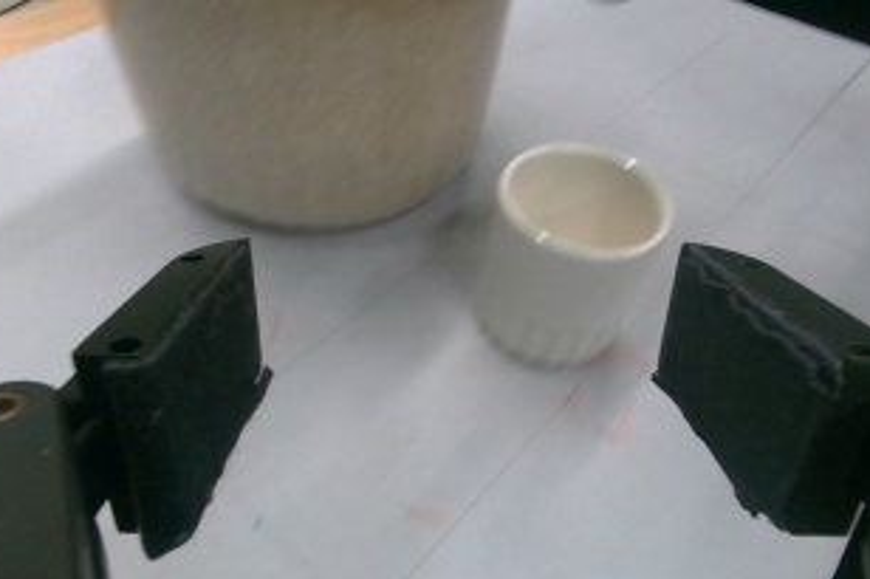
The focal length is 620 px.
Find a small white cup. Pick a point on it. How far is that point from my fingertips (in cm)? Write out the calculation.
Where the fingertips would meet: at (448, 312), depth ≈ 10.8 cm
Small white cup: at (580, 224), depth ≈ 26.1 cm
Forward = object depth − fingertip depth = 26.1 − 10.8 = 15.3 cm
Right of the fingertips ≈ 6.3 cm
Down from the fingertips ≈ -4.4 cm
Straight-line distance = √(forward² + right² + down²) = √(15.3² + 6.3² + (-4.4)²) = 17.1 cm
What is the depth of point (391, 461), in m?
0.228
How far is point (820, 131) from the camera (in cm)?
39.3
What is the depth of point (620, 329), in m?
0.256
